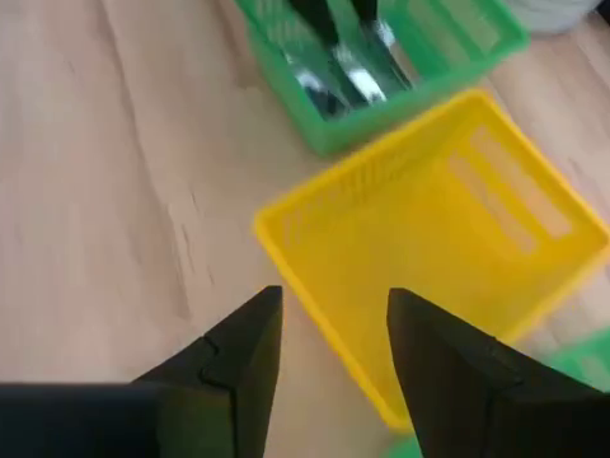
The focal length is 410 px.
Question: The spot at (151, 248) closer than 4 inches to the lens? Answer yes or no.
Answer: no

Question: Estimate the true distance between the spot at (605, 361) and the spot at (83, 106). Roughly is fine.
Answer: 13 inches

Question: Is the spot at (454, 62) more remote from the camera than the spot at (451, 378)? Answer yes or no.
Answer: yes

